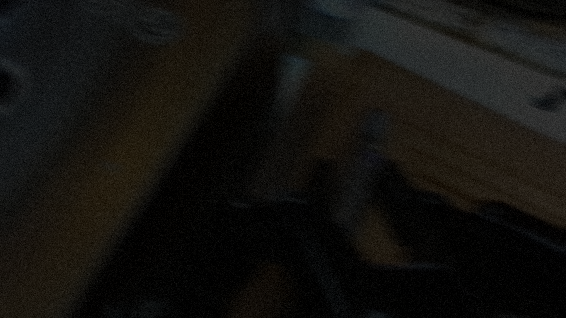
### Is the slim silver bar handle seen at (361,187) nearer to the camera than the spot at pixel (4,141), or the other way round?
The spot at pixel (4,141)

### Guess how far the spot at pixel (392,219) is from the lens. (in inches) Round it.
Approx. 6 inches

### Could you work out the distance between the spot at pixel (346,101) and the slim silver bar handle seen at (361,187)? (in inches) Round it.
Approx. 3 inches

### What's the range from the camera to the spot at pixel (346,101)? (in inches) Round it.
Approx. 9 inches

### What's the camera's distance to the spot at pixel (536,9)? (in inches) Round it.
Approx. 26 inches

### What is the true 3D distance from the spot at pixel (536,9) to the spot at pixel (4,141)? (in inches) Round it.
Approx. 32 inches

